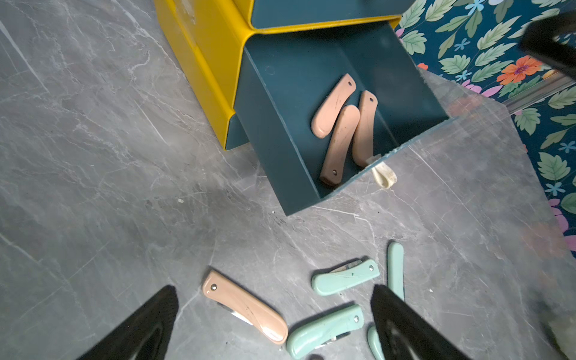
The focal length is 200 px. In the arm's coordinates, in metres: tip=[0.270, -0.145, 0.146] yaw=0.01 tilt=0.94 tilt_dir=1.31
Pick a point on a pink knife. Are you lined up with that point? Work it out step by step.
Pink knife: at (246, 306)
Spot straight below the gripper: (235, 286)
Gap right in the picture ≈ 0.012 m
Gap up in the picture ≈ -0.017 m
Picture right, in the arm's axes = (cos(yaw), sin(yaw)) = (cos(0.01), sin(0.01)) = (1.000, 0.010)
Picture up, in the arm's axes = (-sin(yaw), cos(yaw)) = (-0.010, 1.000)
Move = gap right × picture right + gap up × picture up = 0.012 × (1.000, 0.010) + (-0.017) × (-0.010, 1.000) = (0.012, -0.017) m
Goal = tip + move = (0.270, -0.145) + (0.012, -0.017) = (0.282, -0.162) m
Length of the move = √(0.012² + (-0.017)²) = 0.021 m
Lined up (within 0.02 m)? 0.021 ≥ 0.02, so no
